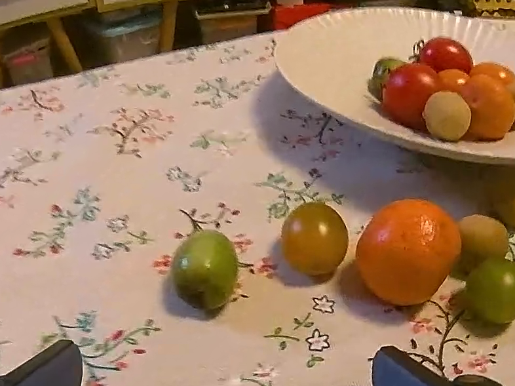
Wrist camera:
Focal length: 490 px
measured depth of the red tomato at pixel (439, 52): 28.5 cm
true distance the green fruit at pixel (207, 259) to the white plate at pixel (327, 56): 19.0 cm
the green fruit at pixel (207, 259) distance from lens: 18.6 cm
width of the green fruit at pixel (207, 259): 2.6 cm
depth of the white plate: 30.5 cm
